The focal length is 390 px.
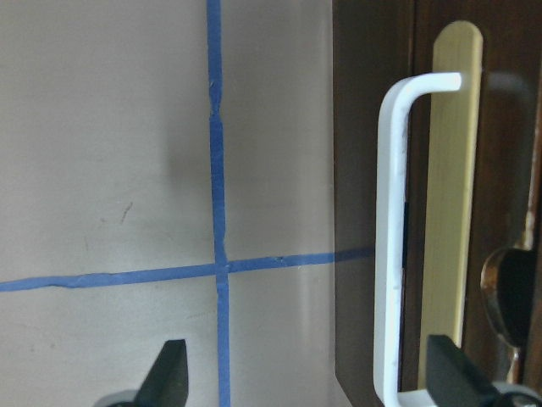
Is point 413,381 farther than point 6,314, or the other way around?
point 6,314

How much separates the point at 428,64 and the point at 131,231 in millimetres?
236

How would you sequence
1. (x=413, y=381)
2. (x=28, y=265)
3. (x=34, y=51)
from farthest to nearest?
(x=28, y=265) → (x=34, y=51) → (x=413, y=381)

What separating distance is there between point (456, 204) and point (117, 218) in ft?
0.781

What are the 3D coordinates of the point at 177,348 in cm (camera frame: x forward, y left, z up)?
(13.6, 3.3, -5.0)

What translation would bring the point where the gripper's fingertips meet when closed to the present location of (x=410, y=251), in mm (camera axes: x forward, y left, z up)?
(45, -59, 33)

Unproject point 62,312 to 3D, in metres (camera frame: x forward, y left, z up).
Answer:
(0.306, 0.164, -0.084)

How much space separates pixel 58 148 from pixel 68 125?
0.059ft

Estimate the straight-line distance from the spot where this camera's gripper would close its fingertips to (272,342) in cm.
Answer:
20.3

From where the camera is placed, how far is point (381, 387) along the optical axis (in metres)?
0.195

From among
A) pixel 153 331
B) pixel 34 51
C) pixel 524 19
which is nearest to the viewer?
pixel 524 19

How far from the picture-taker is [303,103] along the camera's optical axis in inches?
12.38

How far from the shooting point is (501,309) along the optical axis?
161 mm

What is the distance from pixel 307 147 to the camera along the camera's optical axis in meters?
0.323

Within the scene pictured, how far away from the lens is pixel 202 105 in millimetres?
298

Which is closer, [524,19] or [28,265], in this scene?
[524,19]

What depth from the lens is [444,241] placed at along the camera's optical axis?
7.15 inches

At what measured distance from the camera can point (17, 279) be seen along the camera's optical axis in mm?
293

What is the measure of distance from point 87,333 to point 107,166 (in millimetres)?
135

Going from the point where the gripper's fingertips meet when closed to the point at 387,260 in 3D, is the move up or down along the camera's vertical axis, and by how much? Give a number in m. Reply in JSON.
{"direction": "up", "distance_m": 0.032}

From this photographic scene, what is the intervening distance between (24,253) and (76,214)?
4.8 cm

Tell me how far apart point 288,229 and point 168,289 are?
0.110 metres

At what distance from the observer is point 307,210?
0.334m

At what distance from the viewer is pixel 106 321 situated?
12.40 inches

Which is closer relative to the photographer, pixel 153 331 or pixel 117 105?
pixel 117 105

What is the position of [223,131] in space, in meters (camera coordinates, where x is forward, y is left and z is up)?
(0.305, 0.038, 0.058)

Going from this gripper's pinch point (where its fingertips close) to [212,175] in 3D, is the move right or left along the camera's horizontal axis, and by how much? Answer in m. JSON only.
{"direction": "left", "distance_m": 0.060}
